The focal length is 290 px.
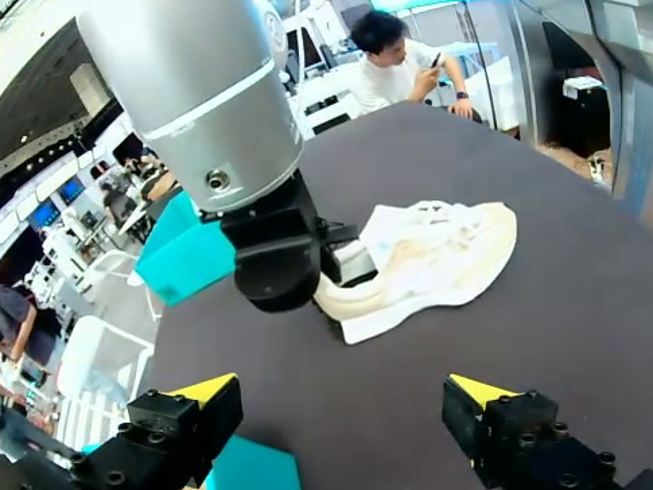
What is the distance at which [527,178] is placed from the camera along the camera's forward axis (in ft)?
1.443

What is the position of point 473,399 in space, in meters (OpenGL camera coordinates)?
(0.048, -0.050, -0.075)

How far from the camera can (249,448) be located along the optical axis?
0.692 feet

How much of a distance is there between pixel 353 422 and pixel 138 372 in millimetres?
1321

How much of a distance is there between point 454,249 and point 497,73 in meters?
2.174

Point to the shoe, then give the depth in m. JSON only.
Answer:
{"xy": [434, 267], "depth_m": 0.304}

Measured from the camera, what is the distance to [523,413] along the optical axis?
55 millimetres

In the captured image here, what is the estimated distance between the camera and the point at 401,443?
23.5cm

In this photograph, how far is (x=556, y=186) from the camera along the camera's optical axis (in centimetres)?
39.3

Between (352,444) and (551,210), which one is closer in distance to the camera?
(352,444)

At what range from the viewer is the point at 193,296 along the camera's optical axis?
60.9cm

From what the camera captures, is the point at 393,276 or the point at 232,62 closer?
the point at 232,62

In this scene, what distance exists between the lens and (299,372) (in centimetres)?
35.4

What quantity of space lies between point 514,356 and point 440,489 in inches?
6.53

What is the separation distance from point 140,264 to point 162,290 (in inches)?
3.30

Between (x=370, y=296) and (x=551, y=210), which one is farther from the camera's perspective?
(x=551, y=210)

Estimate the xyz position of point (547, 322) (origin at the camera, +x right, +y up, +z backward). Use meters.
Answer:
(0.260, -0.086, -0.253)

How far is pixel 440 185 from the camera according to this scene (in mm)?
530
